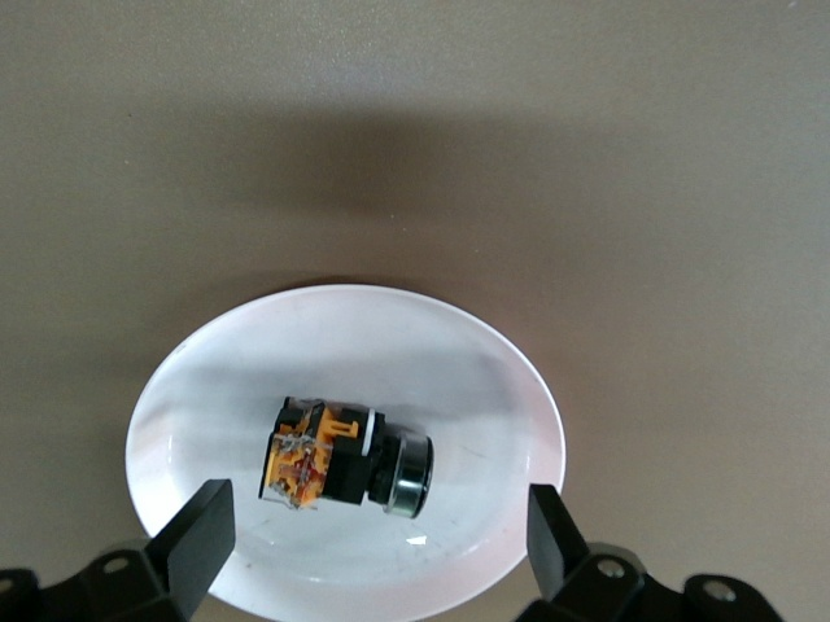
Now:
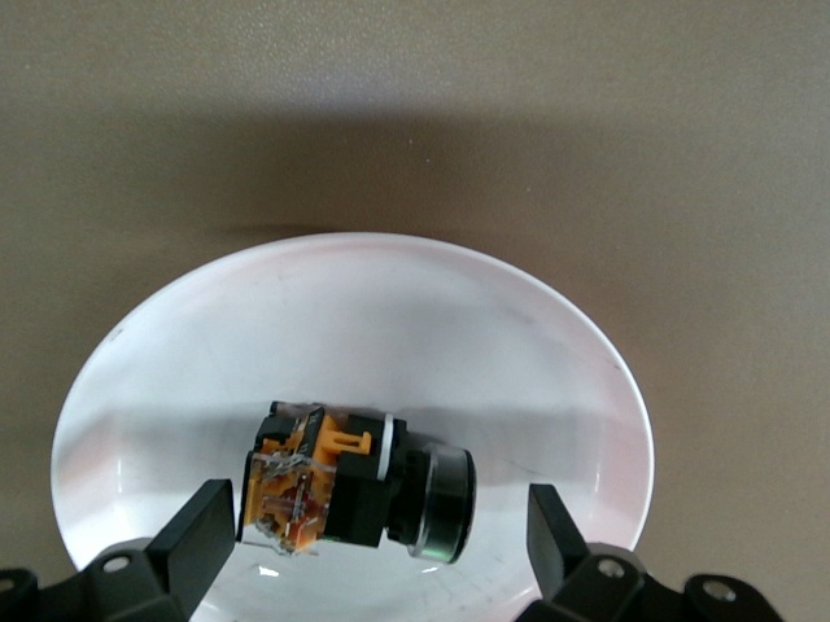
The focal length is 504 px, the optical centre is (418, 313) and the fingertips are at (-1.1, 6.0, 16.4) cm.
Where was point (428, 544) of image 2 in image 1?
[396, 504]
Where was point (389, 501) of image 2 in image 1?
[369, 471]
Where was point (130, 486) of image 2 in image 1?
[177, 457]
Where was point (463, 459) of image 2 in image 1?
[425, 443]
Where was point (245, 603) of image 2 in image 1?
[258, 551]
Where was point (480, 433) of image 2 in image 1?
[440, 425]
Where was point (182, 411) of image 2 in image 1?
[219, 401]
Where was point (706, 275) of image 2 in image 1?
[609, 311]
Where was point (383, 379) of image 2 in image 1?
[369, 382]
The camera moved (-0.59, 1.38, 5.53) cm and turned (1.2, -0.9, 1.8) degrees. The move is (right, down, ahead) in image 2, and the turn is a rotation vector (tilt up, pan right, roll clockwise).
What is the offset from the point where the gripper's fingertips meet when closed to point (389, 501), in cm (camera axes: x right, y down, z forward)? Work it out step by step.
Match in image 1: (369, 471)
Lens distortion: small
Corrected for the turn = (369, 471) rotated by (-1.2, 0.9, -1.8) degrees = (382, 484)
Shift in y = 484 - 501 = -17 px
Pixels from centre = 484 - 313 = 171 px
Depth = (focal length * move down - pixels from centre * move ahead) / shift = (504 * 1.38 - 171 * 5.53) / (-17) = (695.52 - 945.63) / (-17) = -250.11 / (-17) = 14.7 cm
Right of the camera = (x - centre x) * depth / focal length = (389 - 418) * 14.7 / 504 = -0.8 cm
Down from the camera = (y - centre y) * depth / focal length = (501 - 313) * 14.7 / 504 = 5.5 cm
From the fingertips = (right, down, depth) - fingertips = (-0.8, 5.5, 14.7) - (-1.1, 6.0, 16.4) = (0.3, -0.5, -1.7) cm
Between the fingers? yes
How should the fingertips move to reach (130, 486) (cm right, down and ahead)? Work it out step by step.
Match in image 1: (177, 457)
Lens distortion: small
Corrected for the turn = (177, 457) rotated by (-1.2, 0.9, -1.8) degrees = (190, 475)
Shift in x = 190 - 130 = 60 px
Pixels from centre = 190 - 418 = -228 px
Depth = (focal length * move right - pixels from centre * move ahead) / shift = (504 * (-0.59) - (-228) * 5.53) / 60 = (-297.36 - (-1260.84)) / 60 = 963.48 / 60 = 16.1 cm
Right of the camera = (x - centre x) * depth / focal length = (130 - 418) * 16.1 / 504 = -9.2 cm
Down from the camera = (y - centre y) * depth / focal length = (486 - 313) * 16.1 / 504 = 5.5 cm
From the fingertips = (right, down, depth) - fingertips = (-9.2, 5.5, 16.1) - (-1.1, 6.0, 16.4) = (-8.1, -0.5, -0.3) cm
Between the fingers? no
